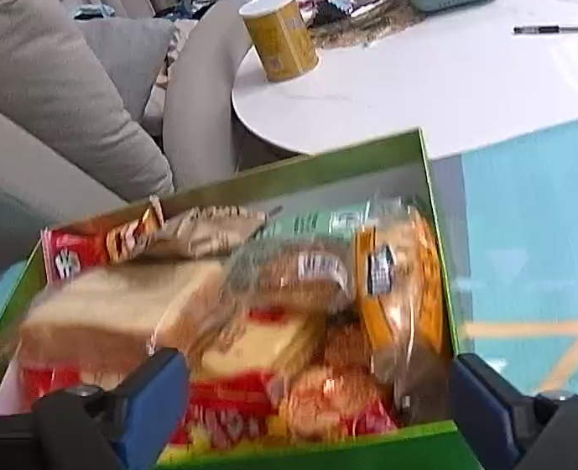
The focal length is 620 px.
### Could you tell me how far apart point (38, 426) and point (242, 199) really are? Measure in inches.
~12.4 in

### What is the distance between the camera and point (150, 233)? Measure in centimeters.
38.9 cm.

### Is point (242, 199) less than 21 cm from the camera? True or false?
False

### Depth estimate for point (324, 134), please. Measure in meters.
Looks like 0.729 m.

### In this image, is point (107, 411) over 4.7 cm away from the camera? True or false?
True

